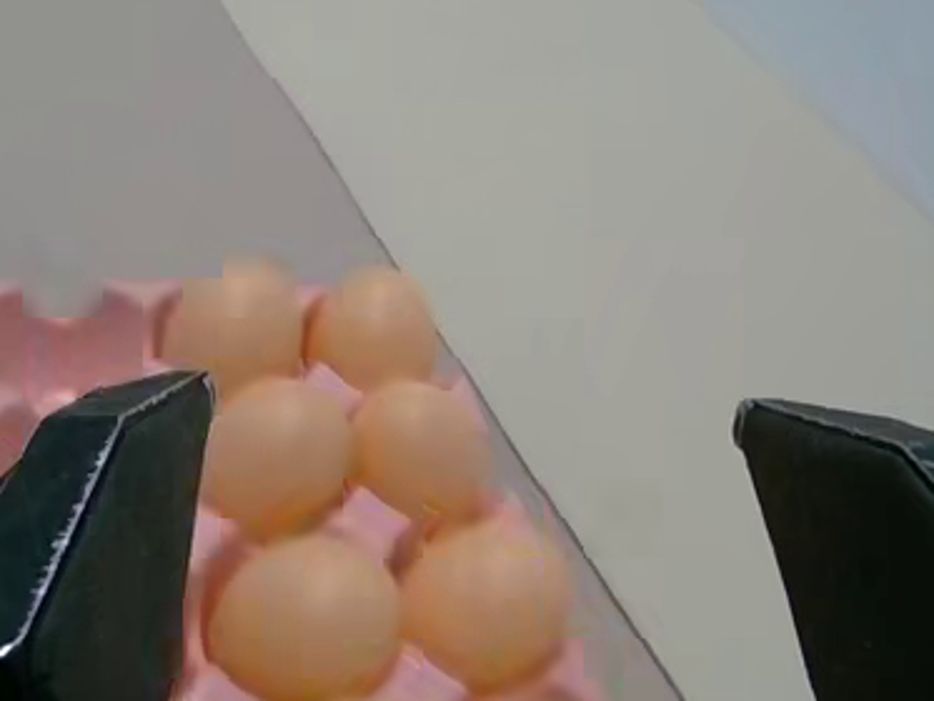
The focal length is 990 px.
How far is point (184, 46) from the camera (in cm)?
48.3
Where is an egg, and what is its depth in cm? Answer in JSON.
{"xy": [304, 632], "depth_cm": 20.9}
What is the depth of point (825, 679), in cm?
8.6
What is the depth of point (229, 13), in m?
0.53
